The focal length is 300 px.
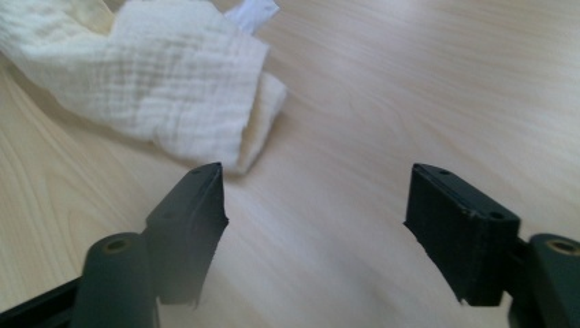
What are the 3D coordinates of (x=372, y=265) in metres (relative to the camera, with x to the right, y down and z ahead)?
(0.040, 0.048, 0.141)

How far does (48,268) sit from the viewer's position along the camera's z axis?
0.154 metres

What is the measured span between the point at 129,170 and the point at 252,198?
8.6 cm

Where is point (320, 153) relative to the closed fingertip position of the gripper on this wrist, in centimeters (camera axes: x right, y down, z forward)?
(1.1, -1.5, 7.2)

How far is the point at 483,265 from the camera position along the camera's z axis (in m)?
0.067

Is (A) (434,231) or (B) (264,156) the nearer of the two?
(A) (434,231)

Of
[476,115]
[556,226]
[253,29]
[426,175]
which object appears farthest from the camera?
[253,29]

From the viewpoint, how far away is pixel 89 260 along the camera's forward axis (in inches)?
2.39

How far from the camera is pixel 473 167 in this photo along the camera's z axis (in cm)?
16.9

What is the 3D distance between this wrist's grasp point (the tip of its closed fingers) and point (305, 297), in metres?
0.057

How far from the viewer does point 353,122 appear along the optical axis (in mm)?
198

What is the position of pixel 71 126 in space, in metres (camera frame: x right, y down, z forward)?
(-0.162, -0.029, 0.221)

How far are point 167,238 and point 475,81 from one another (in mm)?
230

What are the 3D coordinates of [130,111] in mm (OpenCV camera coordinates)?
(-105, -35, 196)

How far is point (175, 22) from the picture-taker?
18.8 cm

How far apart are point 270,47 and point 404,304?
0.221 meters

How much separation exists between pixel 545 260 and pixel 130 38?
0.219 metres

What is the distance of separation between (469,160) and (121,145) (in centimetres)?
22.4

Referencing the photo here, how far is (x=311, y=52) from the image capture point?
25.0cm

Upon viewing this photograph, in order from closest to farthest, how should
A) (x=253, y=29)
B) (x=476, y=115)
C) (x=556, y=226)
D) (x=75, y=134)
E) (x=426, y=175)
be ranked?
(x=426, y=175), (x=556, y=226), (x=476, y=115), (x=75, y=134), (x=253, y=29)

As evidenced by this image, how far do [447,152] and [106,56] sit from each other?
22.0 cm

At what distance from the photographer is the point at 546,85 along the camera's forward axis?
0.203 m

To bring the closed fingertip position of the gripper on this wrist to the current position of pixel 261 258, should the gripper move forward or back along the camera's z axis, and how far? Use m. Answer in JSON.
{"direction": "forward", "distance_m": 0.035}

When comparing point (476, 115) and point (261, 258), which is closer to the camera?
point (261, 258)

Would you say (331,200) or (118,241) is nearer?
(118,241)

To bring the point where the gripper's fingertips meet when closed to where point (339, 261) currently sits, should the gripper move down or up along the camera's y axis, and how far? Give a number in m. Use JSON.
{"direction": "down", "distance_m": 0.039}

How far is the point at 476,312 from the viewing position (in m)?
0.121
